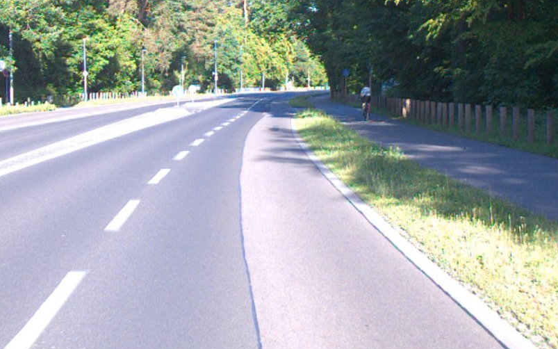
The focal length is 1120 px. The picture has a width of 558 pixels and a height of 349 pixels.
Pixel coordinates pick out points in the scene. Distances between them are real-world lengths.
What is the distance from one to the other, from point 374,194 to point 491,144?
39.7 ft

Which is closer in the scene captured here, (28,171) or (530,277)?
(530,277)

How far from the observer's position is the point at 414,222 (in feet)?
41.9

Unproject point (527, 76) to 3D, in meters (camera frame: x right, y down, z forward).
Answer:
(8.27, -3.10, 37.58)

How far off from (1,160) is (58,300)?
14576 mm

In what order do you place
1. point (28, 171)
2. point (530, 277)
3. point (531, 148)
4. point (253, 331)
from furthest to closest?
point (531, 148), point (28, 171), point (530, 277), point (253, 331)

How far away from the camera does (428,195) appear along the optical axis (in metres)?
15.4

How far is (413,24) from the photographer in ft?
150

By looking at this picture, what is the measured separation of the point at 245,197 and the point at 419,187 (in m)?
2.62

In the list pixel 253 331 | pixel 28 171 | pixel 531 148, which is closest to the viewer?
pixel 253 331

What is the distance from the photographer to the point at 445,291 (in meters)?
8.57

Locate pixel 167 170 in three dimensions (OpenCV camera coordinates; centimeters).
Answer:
(-196, -7, 1967)

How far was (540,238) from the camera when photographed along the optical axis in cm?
1113

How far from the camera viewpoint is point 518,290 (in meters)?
8.50

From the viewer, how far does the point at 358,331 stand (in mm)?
7082

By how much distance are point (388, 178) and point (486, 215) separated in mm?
4599

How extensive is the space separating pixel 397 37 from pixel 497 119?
19.4 m

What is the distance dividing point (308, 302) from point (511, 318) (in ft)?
4.64

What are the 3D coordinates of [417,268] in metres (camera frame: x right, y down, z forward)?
(1.19, 0.77, 9.84)

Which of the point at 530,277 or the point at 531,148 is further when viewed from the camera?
the point at 531,148

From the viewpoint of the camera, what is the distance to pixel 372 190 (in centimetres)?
1664

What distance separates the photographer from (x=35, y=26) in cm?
7196
